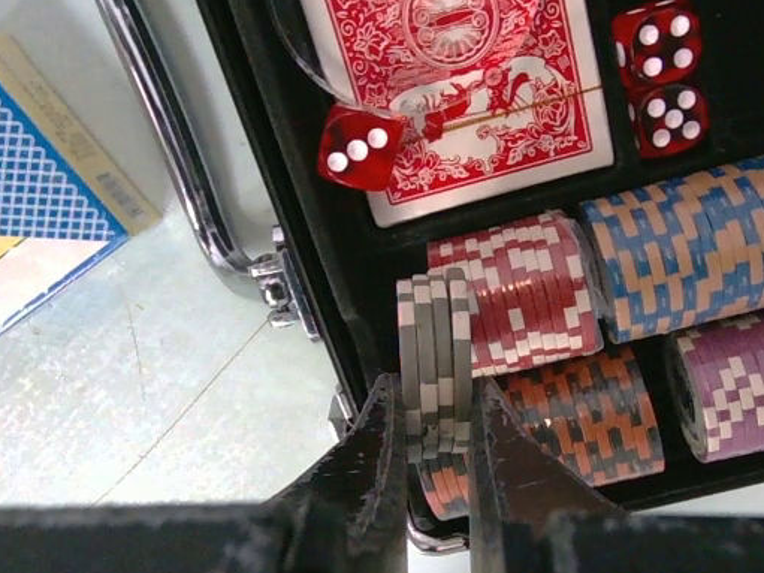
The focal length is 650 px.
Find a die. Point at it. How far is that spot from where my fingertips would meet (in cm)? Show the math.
Where the fingertips would meet: pixel (440, 387), depth ≈ 14.9 cm
Die: pixel (655, 30), depth ≈ 15.2 cm
Ahead = object depth − fingertip depth = 15.2 − 14.9 = 0.3 cm
Right of the fingertips ≈ 5.1 cm
Down from the fingertips ≈ -8.4 cm
Distance = √(ahead² + right² + down²) = √(0.3² + 5.1² + (-8.4)²) = 9.8 cm
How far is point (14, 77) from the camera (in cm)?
17.0
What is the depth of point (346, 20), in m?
0.151
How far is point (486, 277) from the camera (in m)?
0.161
